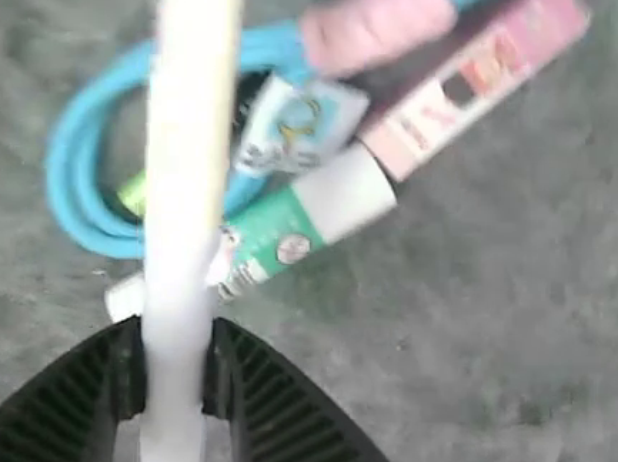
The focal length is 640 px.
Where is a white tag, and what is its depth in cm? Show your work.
Location: (297, 129)
Endpoints: (247, 123), (351, 135)
Apparent span = √((351 - 247)² + (135 - 123)²) = 105 px
Physical span ≈ 2.9 cm
Distance = focal length × physical span / apparent span = 640 × 2.9 / 105 = 17.7 cm
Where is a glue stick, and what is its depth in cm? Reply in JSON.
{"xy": [344, 194], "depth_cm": 16.7}
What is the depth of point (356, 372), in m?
0.202
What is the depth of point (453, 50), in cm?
16.8
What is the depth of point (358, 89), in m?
0.175
